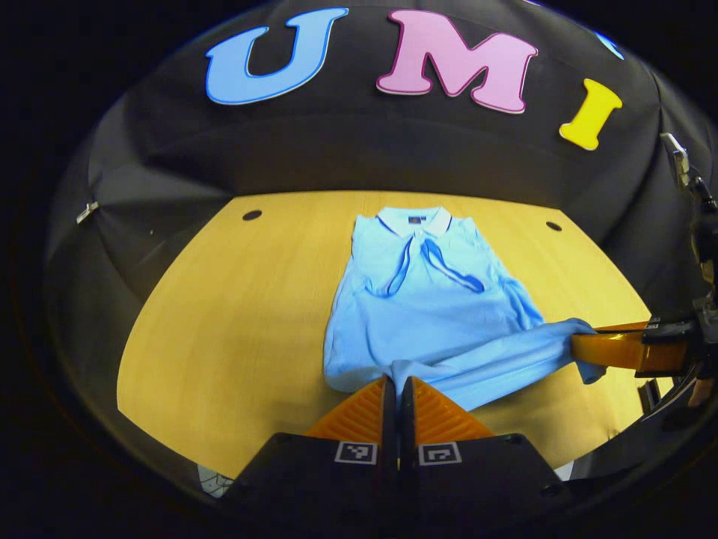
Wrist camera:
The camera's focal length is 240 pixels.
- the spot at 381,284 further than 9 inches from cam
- Yes
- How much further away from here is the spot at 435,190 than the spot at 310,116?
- Approx. 6.7 inches
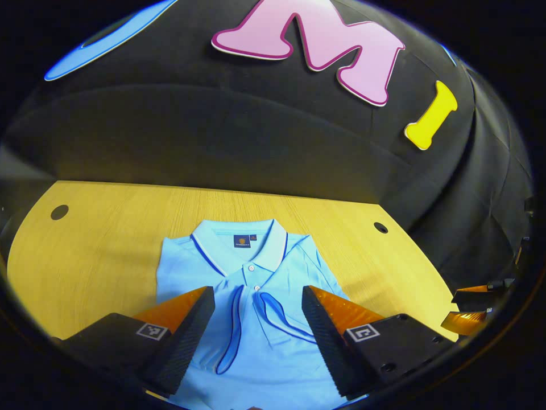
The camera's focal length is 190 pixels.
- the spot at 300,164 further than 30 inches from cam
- No
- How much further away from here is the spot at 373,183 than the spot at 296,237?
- Approx. 5.7 inches
